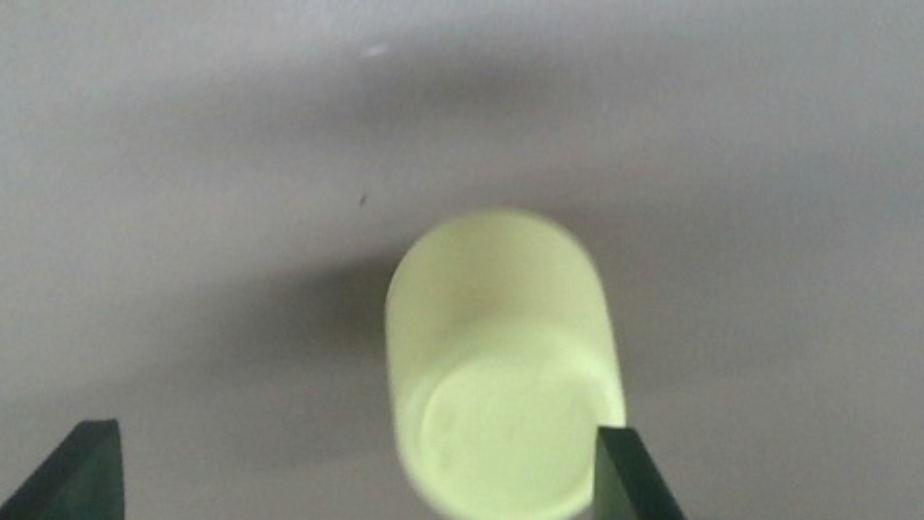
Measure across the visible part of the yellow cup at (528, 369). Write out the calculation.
Real span ≈ 5.8 cm
Edges: (389, 387), (615, 359)
Apparent span = √((615 − 389)² + (387 − 359)²) = 228 px
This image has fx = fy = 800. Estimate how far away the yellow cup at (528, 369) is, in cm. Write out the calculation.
Depth = focal length × real span ÷ apparent span = 800 × 5.8 ÷ 228 = 20.4 cm
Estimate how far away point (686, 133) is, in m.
0.266
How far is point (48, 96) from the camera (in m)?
0.272
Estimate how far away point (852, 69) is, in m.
0.261
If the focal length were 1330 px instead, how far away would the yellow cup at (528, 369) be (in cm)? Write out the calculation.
Depth = focal length × real span ÷ apparent span = 1330 × 5.8 ÷ 228 = 33.8 cm
